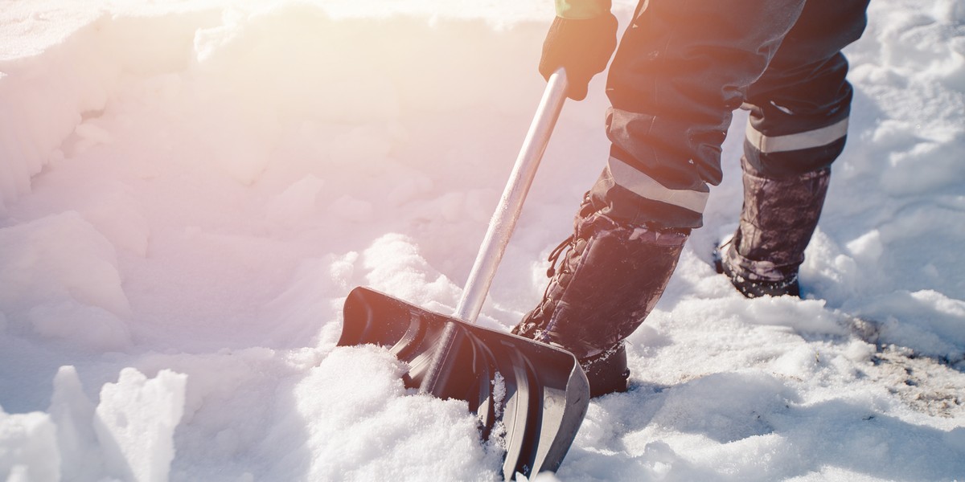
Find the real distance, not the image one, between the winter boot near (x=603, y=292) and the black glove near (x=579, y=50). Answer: Around 16.9 in.
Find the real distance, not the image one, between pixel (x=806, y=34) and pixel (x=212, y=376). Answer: Around 46.2 in.
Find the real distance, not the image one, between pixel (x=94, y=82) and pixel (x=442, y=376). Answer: Around 47.2 in.
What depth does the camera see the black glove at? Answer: Around 47.2 in.
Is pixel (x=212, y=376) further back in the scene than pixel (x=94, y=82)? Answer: No.
